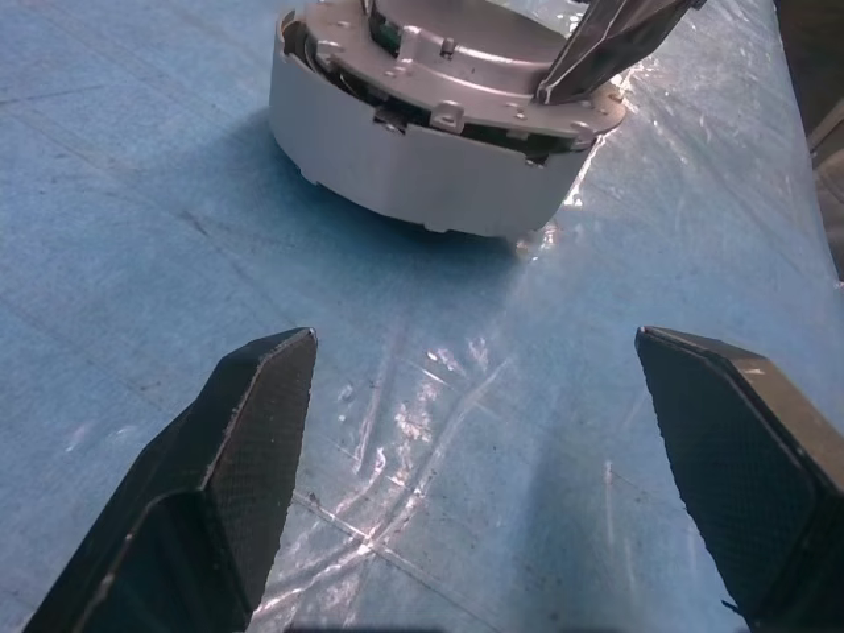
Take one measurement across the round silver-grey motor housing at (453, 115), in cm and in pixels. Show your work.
Actual size: about 8.7 cm
Opposite edges: (271, 99), (610, 129)
Apparent size = sqrt((610 - 271)^2 + (129 - 99)^2) = 340 px
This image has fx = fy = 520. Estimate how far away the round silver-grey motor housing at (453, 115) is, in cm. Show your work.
Depth = focal length * actual size / apparent size = 520 * 8.7 / 340 = 13.3 cm
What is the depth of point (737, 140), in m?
0.305
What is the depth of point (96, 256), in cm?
11.3
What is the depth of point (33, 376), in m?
0.094
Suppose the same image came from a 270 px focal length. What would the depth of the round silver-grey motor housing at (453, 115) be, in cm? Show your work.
Depth = focal length * actual size / apparent size = 270 * 8.7 / 340 = 6.9 cm
